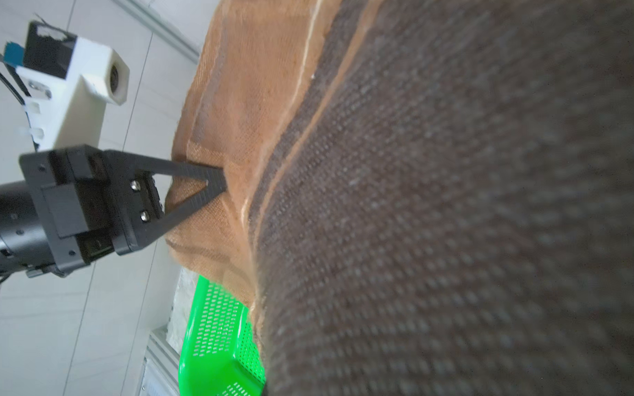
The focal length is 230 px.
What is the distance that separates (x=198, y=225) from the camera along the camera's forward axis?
0.190 meters

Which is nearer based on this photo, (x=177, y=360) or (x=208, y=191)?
(x=208, y=191)

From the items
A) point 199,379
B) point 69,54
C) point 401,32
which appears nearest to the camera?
point 401,32

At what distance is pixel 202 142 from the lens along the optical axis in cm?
17.8

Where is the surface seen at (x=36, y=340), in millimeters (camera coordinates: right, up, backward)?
(-604, -286, -456)

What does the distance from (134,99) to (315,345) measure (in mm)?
724

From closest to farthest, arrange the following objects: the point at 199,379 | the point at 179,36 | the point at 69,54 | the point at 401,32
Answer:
the point at 401,32 < the point at 69,54 < the point at 199,379 < the point at 179,36

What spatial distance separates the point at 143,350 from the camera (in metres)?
0.633

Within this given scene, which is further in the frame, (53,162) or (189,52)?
(189,52)

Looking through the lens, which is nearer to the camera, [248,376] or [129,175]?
[129,175]

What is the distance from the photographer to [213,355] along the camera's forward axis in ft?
1.373

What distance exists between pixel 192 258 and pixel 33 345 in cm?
60.4

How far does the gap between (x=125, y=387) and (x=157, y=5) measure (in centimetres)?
93.3

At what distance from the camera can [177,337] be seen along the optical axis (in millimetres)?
584

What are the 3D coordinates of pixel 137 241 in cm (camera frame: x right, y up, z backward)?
(-13.4, -3.1, -16.5)

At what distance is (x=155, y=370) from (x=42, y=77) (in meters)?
0.731

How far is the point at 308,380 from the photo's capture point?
0.066 metres

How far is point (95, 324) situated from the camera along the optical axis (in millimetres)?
539

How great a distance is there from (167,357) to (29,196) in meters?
0.636

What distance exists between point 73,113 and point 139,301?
64.3 cm

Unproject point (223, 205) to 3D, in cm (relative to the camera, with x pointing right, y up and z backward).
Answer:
(-7.5, -0.6, -18.1)

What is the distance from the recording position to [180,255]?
0.205 m

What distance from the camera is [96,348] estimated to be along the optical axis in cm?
54.5
